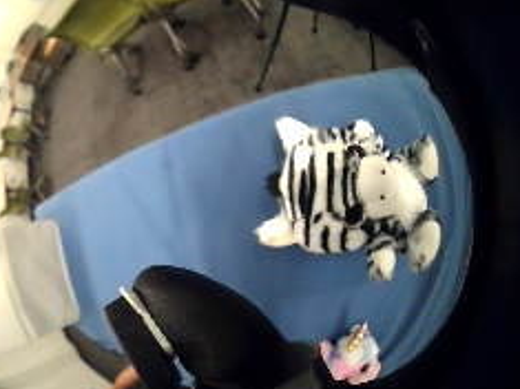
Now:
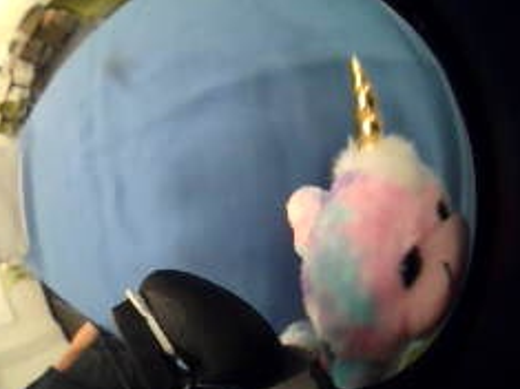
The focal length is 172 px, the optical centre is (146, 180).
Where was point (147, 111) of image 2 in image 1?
[228, 264]
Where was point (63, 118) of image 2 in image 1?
[127, 229]
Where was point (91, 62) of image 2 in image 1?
[157, 184]
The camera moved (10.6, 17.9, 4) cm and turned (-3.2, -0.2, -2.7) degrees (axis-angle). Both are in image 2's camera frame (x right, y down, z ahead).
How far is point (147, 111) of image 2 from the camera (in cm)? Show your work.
In image 1: (228, 264)
Lens distortion: too large to triangulate
Depth ≈ 16.9 cm
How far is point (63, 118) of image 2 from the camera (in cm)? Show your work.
In image 1: (127, 229)
Lens distortion: too large to triangulate
Depth ≈ 26.7 cm
